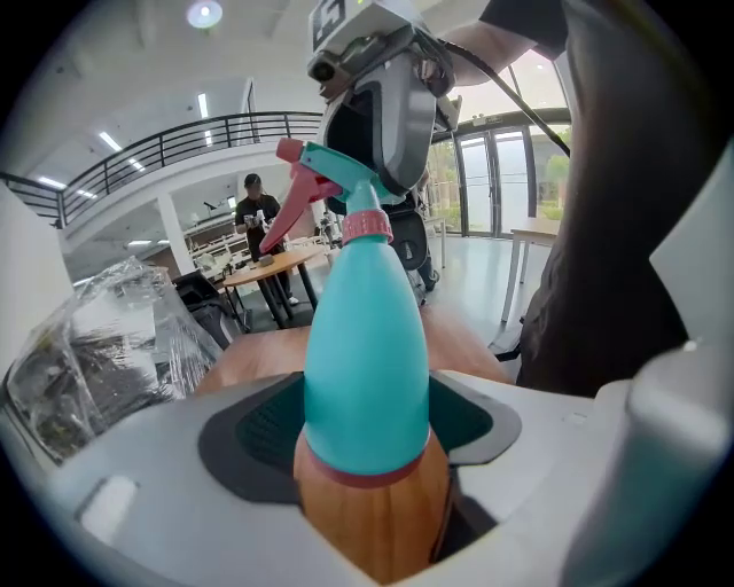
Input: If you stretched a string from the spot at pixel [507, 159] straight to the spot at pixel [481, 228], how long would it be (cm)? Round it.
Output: 166 centimeters
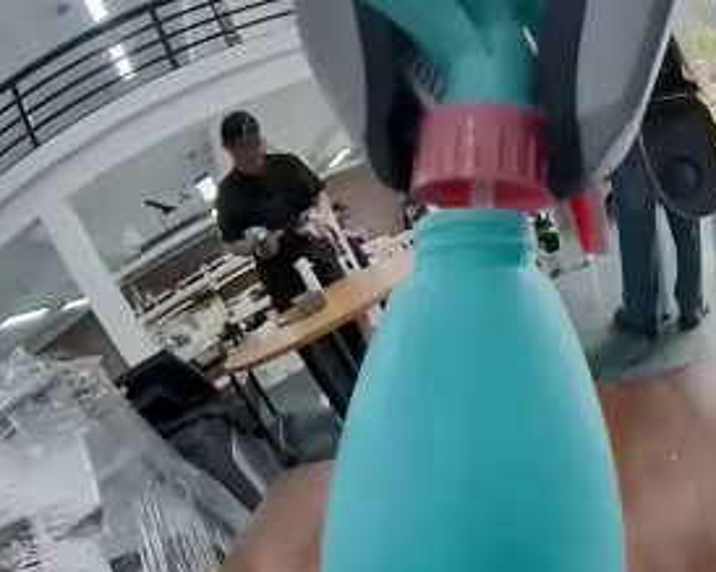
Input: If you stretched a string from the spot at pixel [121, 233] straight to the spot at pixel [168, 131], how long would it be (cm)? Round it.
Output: 130 centimeters
